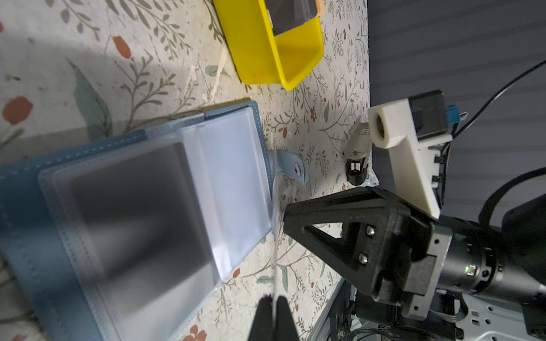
Question: Would you say the surface at (350, 135) sits under 80 centimetres away from the camera?
Answer: yes

Question: Can you estimate how far the surface at (513, 63) is from the surface at (241, 125)? A rough figure will do. Say it as you would aloud.
Answer: sixty-four centimetres

Question: Estimate the camera's range to the surface at (296, 312). A rough figure will do. Say it as you would aloud.
Answer: twenty-seven centimetres

